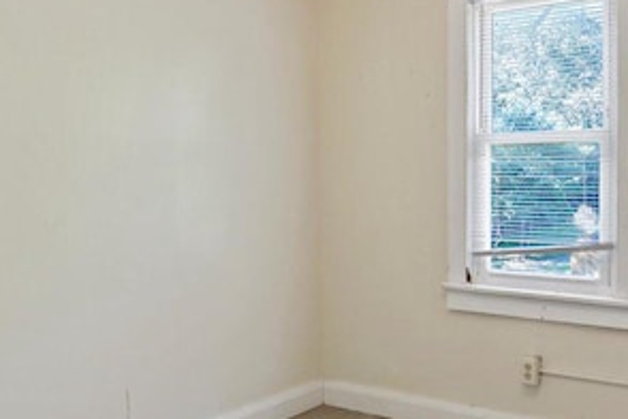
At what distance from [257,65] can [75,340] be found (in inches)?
59.1

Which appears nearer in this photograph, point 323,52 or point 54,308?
point 54,308

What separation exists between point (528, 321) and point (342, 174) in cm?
130

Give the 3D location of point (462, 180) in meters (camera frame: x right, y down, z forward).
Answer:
(0.71, -0.14, 3.24)

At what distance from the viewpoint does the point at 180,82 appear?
10.6 ft

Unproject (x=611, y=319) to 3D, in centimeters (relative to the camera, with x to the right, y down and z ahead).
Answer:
(125, 47, 273)

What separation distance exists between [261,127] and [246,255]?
0.64m

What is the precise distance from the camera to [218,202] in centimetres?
340

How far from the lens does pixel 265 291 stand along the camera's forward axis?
3615 mm

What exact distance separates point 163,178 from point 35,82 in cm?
64

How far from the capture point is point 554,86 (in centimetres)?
295

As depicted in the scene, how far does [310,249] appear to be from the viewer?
3.85 m

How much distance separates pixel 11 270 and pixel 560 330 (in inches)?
85.0

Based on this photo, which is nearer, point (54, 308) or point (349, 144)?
point (54, 308)

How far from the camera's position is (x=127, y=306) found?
3068 mm

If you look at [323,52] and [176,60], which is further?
[323,52]

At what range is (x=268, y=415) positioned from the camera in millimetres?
3572

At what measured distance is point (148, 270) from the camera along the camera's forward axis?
313 cm

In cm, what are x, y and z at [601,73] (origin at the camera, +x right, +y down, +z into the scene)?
(124, -59, 279)

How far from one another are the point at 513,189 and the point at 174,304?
1606mm

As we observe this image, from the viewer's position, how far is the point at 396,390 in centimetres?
355
